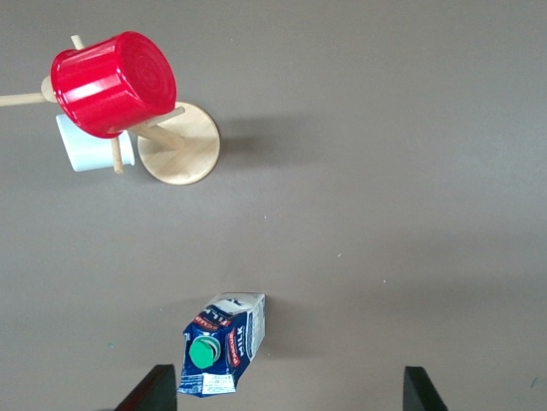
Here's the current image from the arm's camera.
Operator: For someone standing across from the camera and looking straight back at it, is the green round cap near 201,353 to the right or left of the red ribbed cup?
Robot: left
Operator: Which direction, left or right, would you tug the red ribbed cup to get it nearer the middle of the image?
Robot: right
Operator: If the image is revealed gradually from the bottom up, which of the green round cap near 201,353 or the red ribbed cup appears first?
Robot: the green round cap
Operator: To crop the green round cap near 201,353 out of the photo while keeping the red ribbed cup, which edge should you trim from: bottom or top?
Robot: bottom
